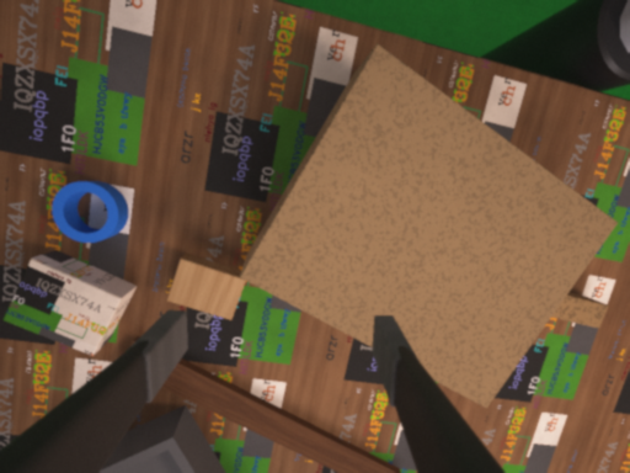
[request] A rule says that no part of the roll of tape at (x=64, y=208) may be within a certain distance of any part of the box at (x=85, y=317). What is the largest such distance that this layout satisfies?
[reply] around 2.2 centimetres
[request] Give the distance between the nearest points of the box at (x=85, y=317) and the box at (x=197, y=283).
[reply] around 3.0 centimetres
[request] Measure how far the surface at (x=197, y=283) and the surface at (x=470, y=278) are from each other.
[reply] around 21.3 centimetres
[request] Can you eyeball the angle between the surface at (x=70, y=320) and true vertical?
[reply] around 90°
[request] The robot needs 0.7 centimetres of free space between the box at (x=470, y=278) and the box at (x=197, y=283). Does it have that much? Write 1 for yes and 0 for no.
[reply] 1
